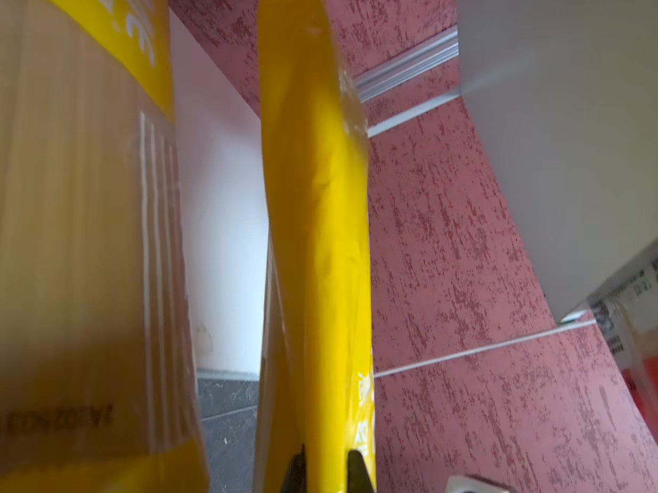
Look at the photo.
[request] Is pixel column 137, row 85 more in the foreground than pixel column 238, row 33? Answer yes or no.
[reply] Yes
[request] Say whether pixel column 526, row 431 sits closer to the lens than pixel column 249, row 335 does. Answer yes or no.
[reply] No
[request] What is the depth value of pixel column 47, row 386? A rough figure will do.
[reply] 7 cm
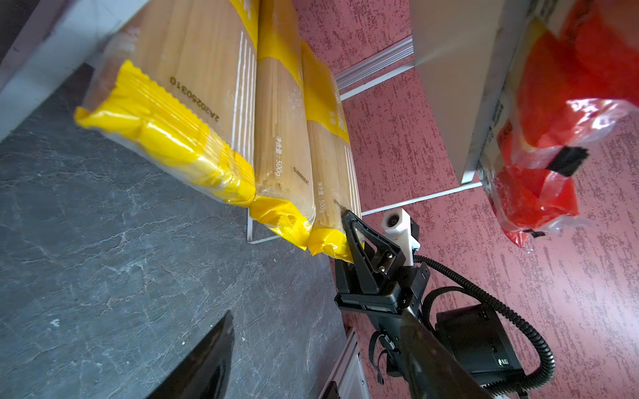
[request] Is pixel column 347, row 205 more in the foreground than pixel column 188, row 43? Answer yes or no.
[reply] No
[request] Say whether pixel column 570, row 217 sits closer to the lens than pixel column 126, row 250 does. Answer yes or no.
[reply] Yes
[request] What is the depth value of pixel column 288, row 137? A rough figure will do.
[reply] 18 cm
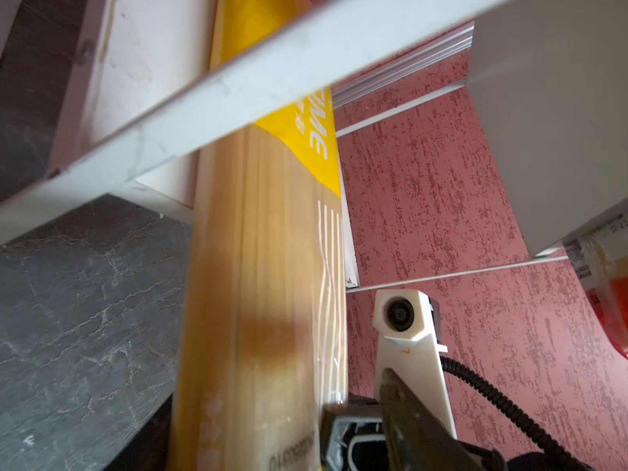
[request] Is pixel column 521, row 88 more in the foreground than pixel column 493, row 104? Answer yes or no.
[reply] Yes
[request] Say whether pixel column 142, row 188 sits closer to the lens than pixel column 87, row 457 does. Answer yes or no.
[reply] Yes
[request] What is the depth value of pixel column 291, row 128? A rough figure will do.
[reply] 10 cm
